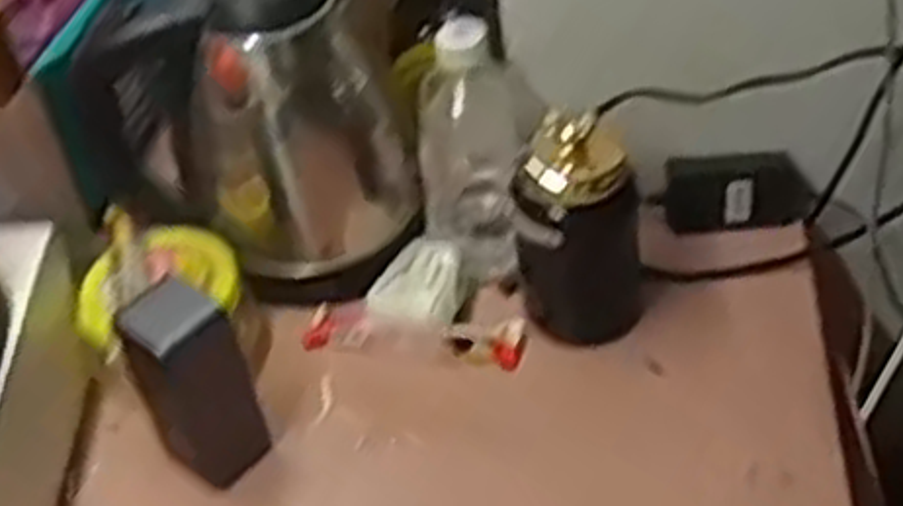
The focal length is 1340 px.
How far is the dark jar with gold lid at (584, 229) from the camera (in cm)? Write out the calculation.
Endpoints: (565, 111), (589, 347)
Actual span ≈ 15.0 cm
Span in the image = √((589 − 565)² + (347 − 111)²) = 237 px
Distance = focal length × actual span ÷ span in the image = 1340 × 15.0 ÷ 237 = 84.8 cm
